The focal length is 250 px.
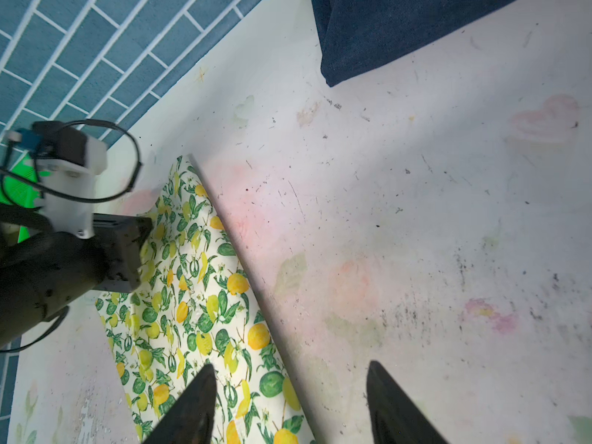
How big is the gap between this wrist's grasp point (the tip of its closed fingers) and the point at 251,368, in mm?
161

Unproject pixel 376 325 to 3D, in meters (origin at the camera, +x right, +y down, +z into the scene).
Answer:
(0.065, 0.079, 0.205)

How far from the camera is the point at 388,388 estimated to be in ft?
0.26

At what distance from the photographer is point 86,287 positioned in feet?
0.81

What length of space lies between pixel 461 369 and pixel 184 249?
301 mm

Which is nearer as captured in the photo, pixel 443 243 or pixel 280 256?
pixel 443 243

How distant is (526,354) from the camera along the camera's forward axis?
0.533 ft

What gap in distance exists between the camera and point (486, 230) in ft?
0.61

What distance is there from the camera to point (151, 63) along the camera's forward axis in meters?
0.43

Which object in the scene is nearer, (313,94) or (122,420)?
(313,94)

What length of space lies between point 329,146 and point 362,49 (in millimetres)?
82

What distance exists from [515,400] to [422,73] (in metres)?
0.24

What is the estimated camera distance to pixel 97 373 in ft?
1.23

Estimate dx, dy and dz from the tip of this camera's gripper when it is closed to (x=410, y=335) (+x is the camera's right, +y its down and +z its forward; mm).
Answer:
(91, 28, 99)

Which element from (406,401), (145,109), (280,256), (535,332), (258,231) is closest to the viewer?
(406,401)

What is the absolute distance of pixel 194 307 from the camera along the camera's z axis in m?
0.28

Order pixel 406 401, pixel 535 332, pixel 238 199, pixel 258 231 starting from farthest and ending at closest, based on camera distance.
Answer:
pixel 238 199 > pixel 258 231 > pixel 535 332 > pixel 406 401

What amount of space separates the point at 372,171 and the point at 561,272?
0.14 metres

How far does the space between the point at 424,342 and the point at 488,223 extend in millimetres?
93

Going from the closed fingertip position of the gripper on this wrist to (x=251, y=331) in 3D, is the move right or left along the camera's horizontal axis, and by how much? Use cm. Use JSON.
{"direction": "left", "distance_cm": 3.9}

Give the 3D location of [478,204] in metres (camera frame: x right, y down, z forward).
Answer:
(0.134, -0.012, 0.192)

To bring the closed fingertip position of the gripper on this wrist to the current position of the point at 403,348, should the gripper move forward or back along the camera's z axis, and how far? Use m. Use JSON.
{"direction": "forward", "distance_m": 0.099}

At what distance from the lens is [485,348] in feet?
0.56

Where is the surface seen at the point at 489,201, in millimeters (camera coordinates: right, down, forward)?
(140, -14, 190)

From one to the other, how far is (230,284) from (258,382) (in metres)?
0.09

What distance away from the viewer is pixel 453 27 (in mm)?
215
